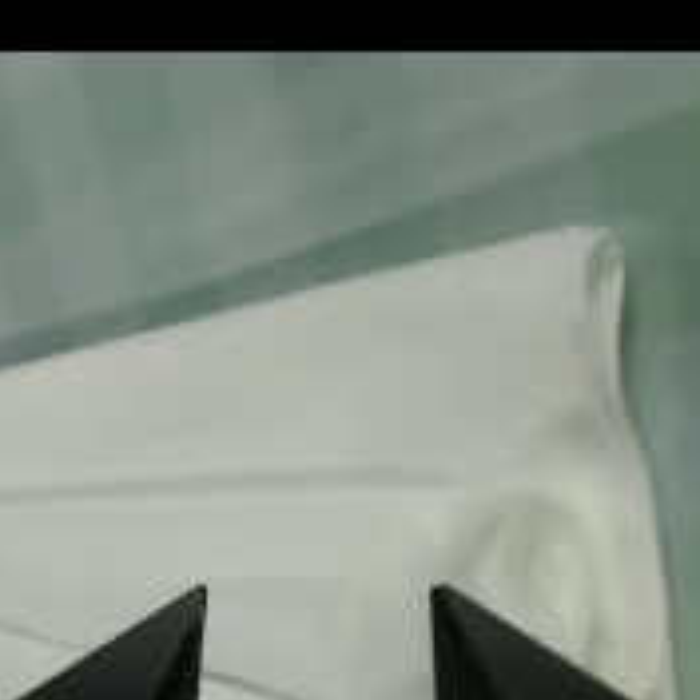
How far does the camera sit from the spot at (355, 359)?
Options: 15.4 centimeters | 25.0 centimeters

25.0 centimeters

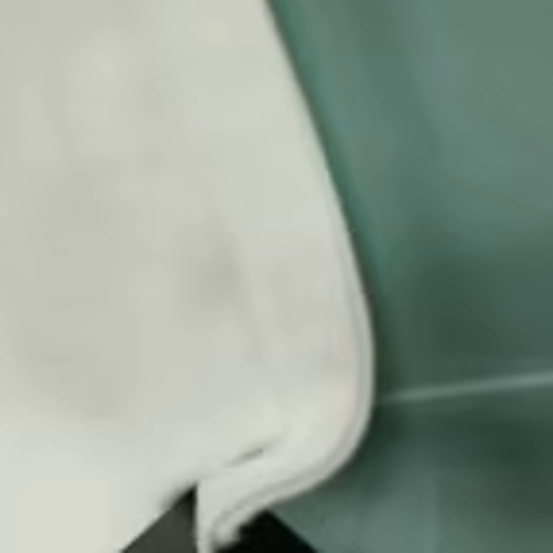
How far does the camera sit from the spot at (531, 102)?
Options: 5.8 centimeters | 12.2 centimeters

12.2 centimeters

